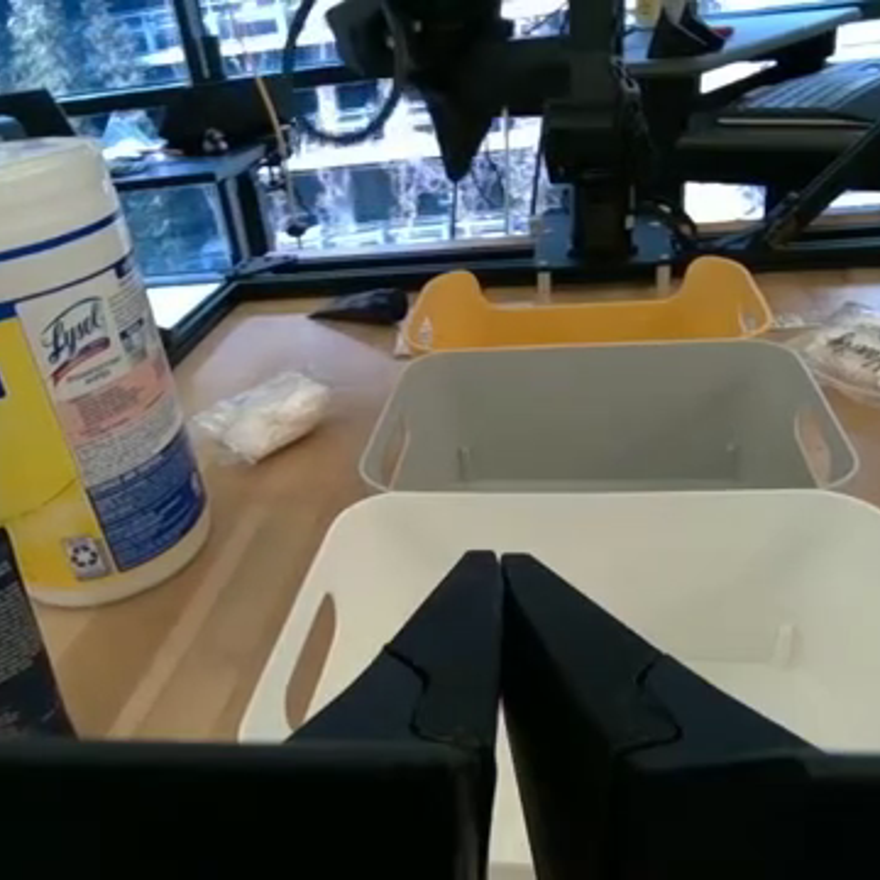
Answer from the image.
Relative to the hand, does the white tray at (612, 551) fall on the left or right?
right

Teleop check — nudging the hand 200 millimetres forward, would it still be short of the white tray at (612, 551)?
no

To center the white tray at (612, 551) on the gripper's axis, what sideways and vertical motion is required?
60 millimetres to the right, 80 millimetres down

